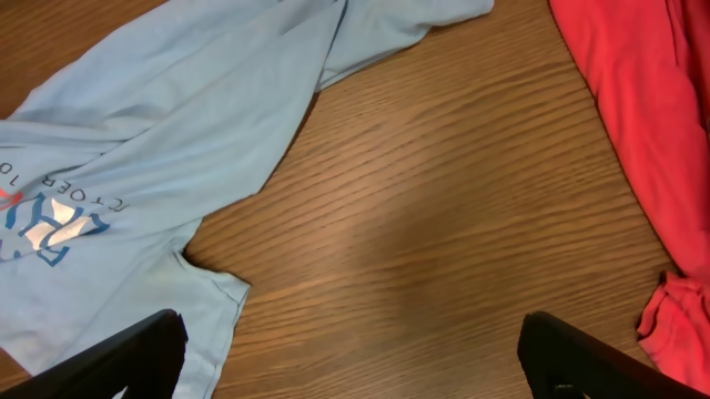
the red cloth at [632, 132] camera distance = 31 cm
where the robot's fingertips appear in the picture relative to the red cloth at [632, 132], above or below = Below
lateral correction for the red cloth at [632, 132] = Right
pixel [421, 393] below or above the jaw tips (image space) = Below
